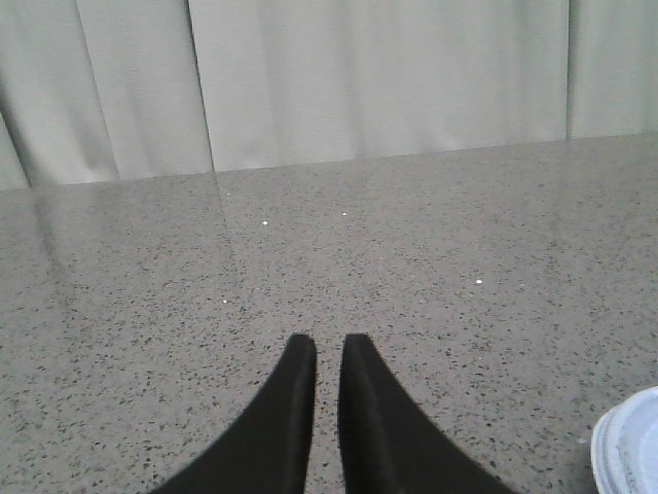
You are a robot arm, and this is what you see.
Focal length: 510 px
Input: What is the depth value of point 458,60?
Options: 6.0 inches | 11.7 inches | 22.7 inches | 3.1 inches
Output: 22.7 inches
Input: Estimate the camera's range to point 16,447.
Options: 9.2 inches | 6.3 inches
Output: 9.2 inches
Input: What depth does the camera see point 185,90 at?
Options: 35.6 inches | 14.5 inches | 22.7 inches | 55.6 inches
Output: 22.7 inches
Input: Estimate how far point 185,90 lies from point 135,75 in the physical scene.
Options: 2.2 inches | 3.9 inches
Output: 2.2 inches
